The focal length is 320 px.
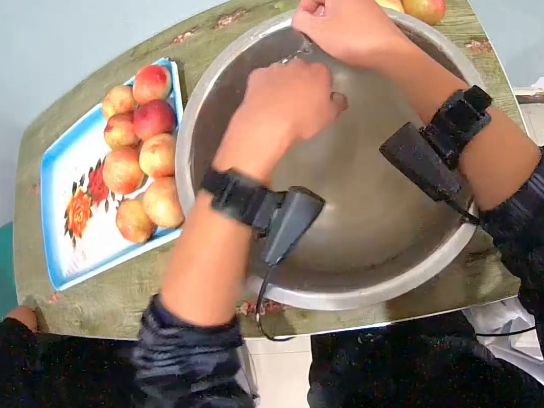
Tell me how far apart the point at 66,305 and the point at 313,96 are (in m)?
0.638

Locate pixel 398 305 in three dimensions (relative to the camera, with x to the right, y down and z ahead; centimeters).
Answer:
(15.0, 12.3, 34.1)

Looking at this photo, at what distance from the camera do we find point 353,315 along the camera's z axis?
359mm

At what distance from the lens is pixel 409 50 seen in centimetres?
23.2

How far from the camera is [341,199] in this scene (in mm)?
363

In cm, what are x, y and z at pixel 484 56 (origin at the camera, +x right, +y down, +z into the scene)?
(30.0, -22.8, 34.7)

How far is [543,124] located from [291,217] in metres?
1.264

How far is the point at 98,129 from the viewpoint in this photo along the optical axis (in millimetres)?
574

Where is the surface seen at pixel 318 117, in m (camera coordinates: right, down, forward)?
(0.040, -0.078, 0.273)

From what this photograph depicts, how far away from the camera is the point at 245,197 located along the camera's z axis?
24.8 centimetres

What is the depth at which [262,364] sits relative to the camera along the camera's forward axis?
1.152 metres

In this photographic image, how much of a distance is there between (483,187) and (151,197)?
1.332ft

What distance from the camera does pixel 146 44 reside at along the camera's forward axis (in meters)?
0.580

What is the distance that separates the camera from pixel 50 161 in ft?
1.914

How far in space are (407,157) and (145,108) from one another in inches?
16.32

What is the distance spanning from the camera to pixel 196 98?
1.191ft
